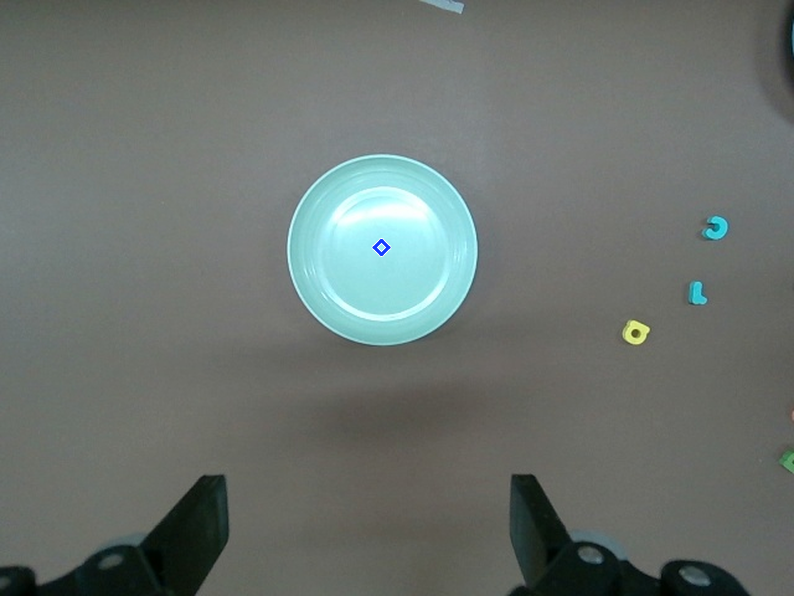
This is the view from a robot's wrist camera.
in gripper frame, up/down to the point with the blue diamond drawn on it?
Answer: Up by 9.1 centimeters.
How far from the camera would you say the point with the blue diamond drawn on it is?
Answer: Roughly 52.0 centimeters.
